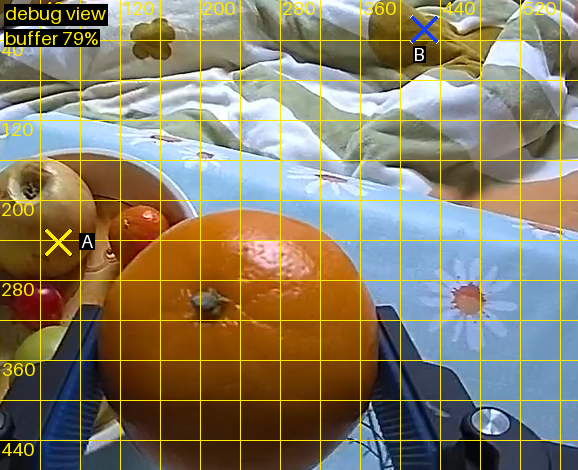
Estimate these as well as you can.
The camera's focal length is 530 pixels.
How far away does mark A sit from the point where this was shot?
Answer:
About 27.0 cm.
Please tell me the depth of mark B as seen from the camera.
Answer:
About 62.3 cm.
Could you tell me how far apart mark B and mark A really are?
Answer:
About 53.4 cm.
